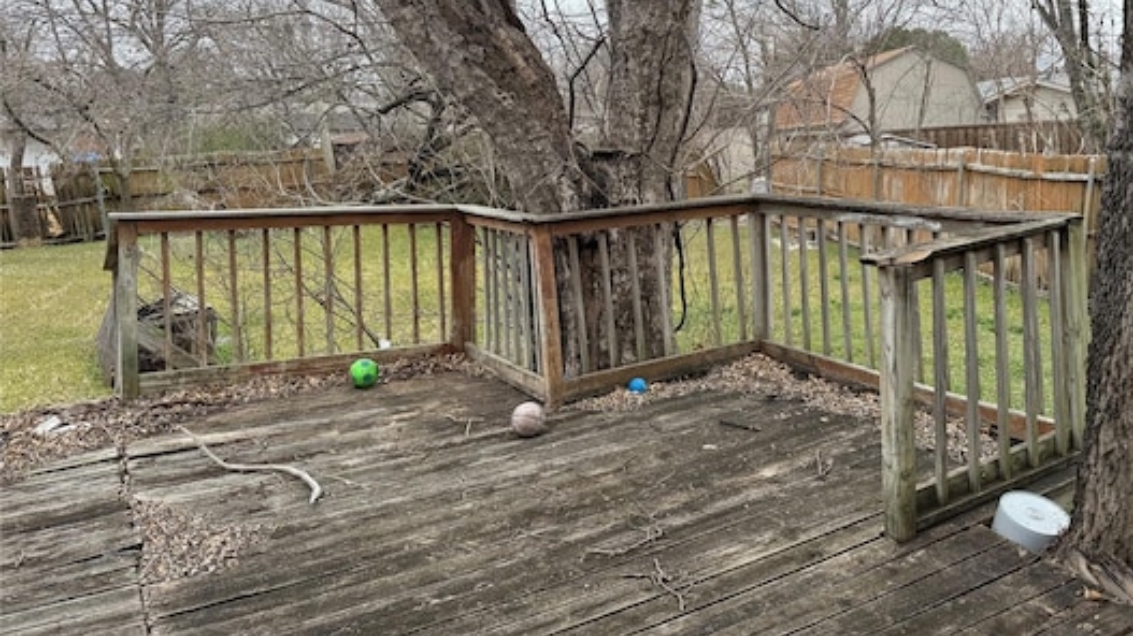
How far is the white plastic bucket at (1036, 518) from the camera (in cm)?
279.5
